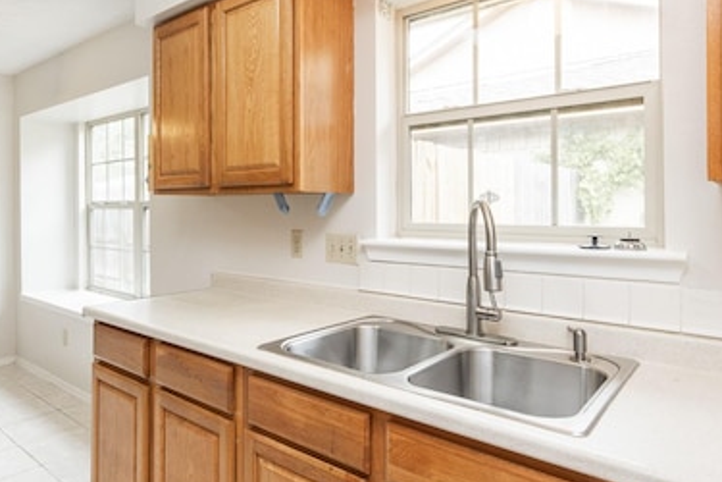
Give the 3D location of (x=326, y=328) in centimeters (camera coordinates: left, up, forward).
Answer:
(12, -28, 171)

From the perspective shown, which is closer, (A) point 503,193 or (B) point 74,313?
(A) point 503,193

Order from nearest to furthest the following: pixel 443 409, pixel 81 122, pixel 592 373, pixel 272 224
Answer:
pixel 443 409
pixel 592 373
pixel 272 224
pixel 81 122

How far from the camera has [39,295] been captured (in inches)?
157

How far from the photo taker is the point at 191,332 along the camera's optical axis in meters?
1.64

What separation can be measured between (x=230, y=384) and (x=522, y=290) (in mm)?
896

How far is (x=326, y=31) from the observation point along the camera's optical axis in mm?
1835

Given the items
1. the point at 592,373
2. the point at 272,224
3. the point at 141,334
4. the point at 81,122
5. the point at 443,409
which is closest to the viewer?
the point at 443,409

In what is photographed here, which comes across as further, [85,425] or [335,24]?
[85,425]

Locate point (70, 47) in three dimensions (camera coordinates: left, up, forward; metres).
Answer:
(2.00, 1.33, 3.39)

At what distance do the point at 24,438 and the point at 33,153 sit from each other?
7.39ft

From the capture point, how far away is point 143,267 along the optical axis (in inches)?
146

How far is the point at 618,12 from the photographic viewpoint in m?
1.56

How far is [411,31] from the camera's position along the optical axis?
1990mm

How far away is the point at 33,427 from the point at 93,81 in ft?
7.01

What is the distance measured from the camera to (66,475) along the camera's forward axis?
254cm

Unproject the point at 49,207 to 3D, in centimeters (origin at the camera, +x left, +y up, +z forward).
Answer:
(258, 28, 414)

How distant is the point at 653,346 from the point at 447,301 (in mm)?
579

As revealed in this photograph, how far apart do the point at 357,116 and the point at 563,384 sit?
1139 millimetres

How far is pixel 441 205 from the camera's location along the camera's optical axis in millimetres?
1939

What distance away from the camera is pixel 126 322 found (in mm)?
1801

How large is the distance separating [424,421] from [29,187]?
13.4 ft

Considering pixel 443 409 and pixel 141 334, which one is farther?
pixel 141 334
